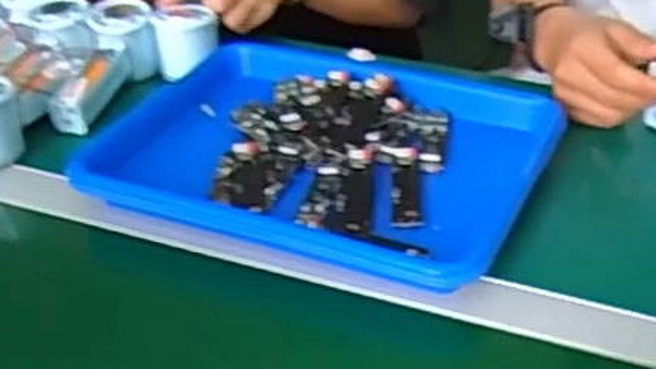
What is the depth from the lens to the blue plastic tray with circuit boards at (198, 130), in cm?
73.5
